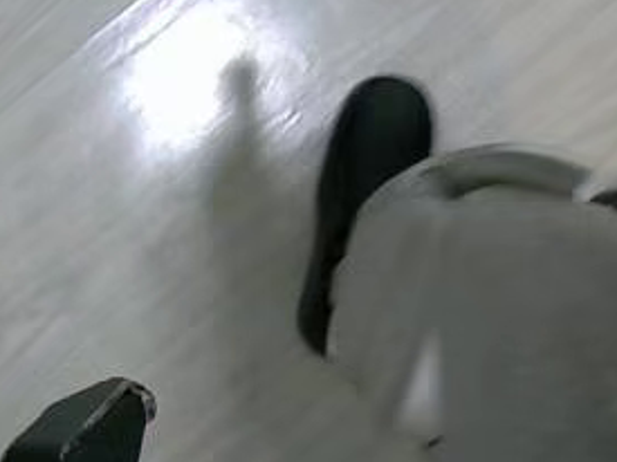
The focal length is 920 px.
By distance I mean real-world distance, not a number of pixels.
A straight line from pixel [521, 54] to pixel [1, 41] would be 0.327 m long.
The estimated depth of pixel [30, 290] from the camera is 0.609 m.
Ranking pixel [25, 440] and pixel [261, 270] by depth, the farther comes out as pixel [261, 270].
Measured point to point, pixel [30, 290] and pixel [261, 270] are 0.152 m apart.
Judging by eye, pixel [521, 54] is 0.589 m from the camera.
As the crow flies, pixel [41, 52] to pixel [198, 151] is 0.113 m.
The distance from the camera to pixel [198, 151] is 0.602 m.
